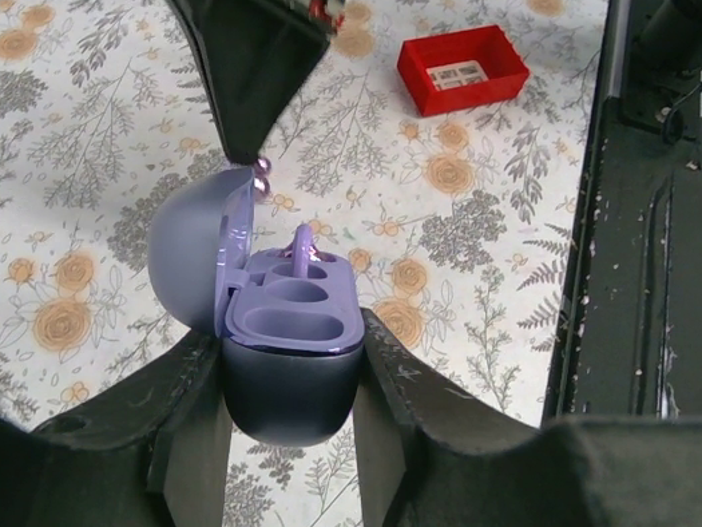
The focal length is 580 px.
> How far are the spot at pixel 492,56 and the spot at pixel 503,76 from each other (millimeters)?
They're about 26 mm apart.
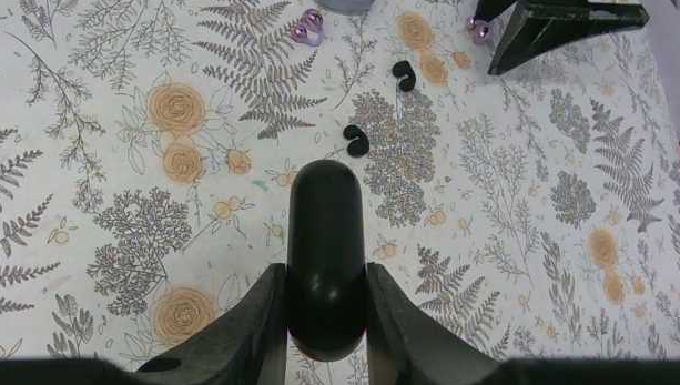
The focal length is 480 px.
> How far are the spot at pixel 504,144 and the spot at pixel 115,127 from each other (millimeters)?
They're about 343 mm apart.
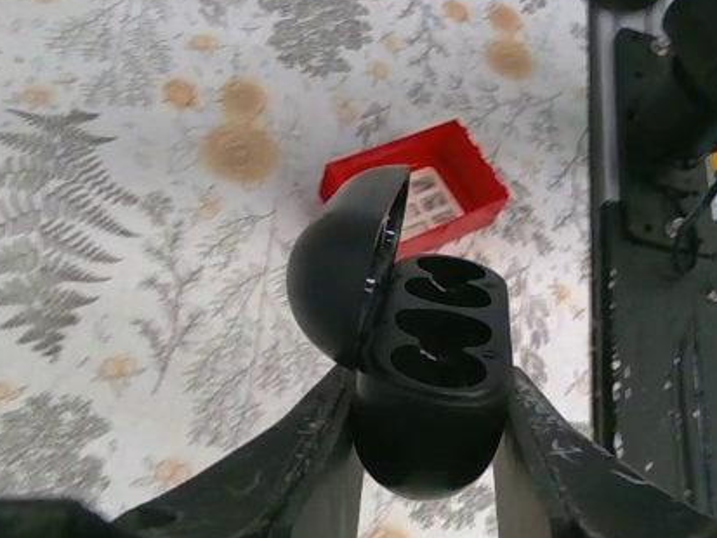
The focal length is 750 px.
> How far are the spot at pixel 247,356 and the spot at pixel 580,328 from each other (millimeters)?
They're about 206 mm apart.
